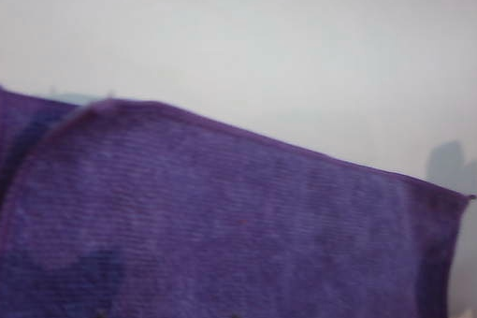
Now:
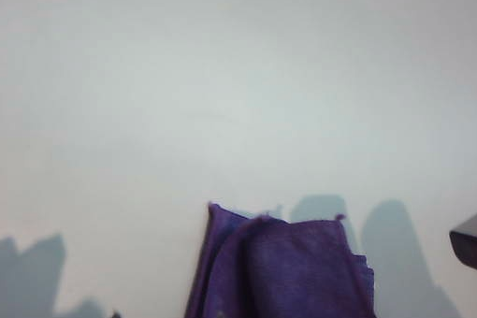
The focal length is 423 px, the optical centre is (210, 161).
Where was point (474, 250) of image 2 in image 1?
moved
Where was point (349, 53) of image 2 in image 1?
out of view
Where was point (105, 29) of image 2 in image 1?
out of view
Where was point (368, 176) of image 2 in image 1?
[373, 95]
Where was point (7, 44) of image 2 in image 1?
out of view
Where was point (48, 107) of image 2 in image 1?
out of view
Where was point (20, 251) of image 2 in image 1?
out of view
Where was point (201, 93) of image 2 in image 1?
out of view
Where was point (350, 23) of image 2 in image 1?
out of view
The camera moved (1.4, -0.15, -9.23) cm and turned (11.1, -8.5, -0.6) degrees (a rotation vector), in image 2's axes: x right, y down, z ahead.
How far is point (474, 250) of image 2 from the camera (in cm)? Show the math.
Match in image 1: it moved, so can't triangulate
Depth ≈ 21.8 cm
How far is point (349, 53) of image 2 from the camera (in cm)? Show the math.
Match in image 1: out of view, so can't triangulate
Depth ≈ 36.2 cm
